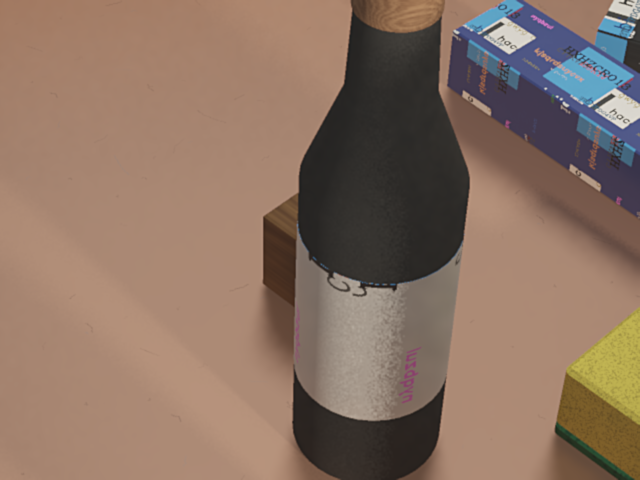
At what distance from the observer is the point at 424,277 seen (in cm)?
60.2

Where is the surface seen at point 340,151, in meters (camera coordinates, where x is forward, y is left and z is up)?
(0.577, -0.007, 0.030)

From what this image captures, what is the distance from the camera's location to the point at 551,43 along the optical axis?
0.821 m

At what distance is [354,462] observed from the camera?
0.672m

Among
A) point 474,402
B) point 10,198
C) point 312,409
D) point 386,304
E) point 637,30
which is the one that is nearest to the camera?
point 386,304

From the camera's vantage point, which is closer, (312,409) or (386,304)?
(386,304)

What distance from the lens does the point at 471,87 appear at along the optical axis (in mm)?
837

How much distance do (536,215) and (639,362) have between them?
0.131 metres

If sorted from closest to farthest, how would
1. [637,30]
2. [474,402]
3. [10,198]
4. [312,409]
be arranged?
[312,409]
[474,402]
[10,198]
[637,30]

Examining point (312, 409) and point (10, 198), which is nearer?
point (312, 409)

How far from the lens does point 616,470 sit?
0.683 m

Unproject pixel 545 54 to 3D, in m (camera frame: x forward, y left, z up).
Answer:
(0.816, -0.106, 0.087)

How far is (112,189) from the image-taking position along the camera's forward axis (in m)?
0.795

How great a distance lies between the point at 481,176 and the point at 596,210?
0.183 feet

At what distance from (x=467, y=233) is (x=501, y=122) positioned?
77 mm

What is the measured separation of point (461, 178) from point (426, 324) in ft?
0.197

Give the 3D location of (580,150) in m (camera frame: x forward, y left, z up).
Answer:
(0.798, -0.120, 0.041)

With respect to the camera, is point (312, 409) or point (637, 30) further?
point (637, 30)

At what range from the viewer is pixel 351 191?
579 millimetres

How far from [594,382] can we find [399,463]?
8.2 centimetres

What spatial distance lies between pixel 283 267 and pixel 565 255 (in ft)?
0.430

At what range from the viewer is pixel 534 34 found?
0.826 meters

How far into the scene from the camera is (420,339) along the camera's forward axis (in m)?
0.626
